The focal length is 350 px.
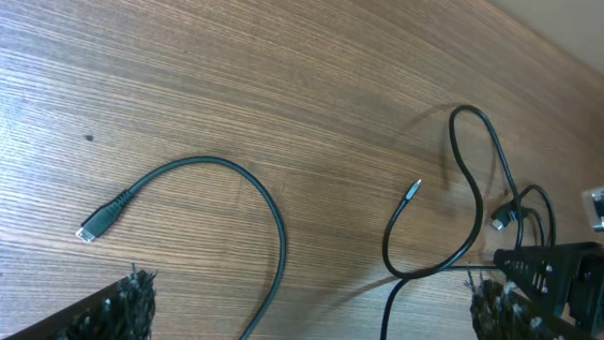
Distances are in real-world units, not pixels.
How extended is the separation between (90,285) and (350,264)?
0.731 ft

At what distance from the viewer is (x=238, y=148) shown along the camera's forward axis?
0.31m

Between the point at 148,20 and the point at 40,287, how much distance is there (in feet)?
0.70

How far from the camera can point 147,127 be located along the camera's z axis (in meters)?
0.28

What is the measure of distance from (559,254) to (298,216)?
24.0cm

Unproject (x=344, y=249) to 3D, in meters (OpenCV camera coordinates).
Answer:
(0.043, 0.079, 0.346)

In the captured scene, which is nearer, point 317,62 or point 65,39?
point 65,39

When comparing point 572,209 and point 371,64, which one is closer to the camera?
point 371,64

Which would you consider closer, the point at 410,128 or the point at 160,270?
the point at 160,270

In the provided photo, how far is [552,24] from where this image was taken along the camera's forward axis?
0.46 m

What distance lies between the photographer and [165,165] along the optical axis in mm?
283

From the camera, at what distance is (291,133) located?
1.074 ft

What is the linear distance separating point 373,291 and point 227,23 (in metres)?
0.29

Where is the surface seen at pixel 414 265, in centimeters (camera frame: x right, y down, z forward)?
(12.6, 10.6, 38.0)

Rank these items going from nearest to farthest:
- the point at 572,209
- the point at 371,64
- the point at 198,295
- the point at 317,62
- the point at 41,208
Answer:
1. the point at 41,208
2. the point at 198,295
3. the point at 317,62
4. the point at 371,64
5. the point at 572,209

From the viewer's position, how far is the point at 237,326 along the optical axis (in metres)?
0.30

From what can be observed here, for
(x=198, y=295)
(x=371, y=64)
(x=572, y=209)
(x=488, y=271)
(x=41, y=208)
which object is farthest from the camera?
(x=572, y=209)

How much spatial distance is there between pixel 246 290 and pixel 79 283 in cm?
12.6

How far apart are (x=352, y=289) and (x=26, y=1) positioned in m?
0.35

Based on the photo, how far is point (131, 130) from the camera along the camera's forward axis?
0.28 meters

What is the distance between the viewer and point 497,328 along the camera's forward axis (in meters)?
0.08

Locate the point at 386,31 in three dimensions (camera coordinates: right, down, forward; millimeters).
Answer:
(92, -150, 373)

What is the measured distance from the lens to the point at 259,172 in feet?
1.03
